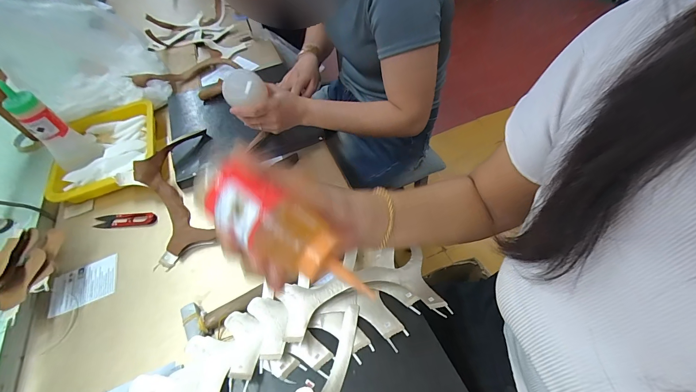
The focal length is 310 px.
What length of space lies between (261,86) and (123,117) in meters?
0.45

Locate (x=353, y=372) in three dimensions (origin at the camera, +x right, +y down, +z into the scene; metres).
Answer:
(0.007, 0.211, 0.376)

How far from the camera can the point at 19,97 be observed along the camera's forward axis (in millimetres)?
518

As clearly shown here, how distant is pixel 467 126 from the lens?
164.7 cm

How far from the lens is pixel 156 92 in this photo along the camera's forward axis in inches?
29.09

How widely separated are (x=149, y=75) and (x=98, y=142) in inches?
8.28

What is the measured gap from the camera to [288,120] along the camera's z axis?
0.55m

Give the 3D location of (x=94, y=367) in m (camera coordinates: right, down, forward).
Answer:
(-0.344, 0.233, 0.428)

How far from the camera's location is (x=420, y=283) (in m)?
0.43

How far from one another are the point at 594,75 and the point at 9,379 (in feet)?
2.35

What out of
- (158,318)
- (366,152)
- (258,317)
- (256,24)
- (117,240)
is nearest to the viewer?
(258,317)

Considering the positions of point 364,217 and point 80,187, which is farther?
point 80,187

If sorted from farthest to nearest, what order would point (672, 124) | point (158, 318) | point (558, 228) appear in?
point (158, 318), point (558, 228), point (672, 124)

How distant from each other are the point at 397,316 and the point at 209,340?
0.800 ft

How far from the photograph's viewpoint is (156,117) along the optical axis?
29.52 inches

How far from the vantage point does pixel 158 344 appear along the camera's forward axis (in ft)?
1.45

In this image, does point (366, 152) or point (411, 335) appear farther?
point (366, 152)

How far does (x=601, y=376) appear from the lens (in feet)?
0.64

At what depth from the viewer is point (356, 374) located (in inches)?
14.74

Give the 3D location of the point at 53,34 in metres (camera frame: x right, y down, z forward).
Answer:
(-0.614, -0.337, 0.657)

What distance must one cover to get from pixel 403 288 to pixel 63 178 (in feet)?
2.21

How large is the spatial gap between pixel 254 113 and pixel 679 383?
52.8 cm

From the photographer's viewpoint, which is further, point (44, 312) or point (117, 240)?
point (117, 240)
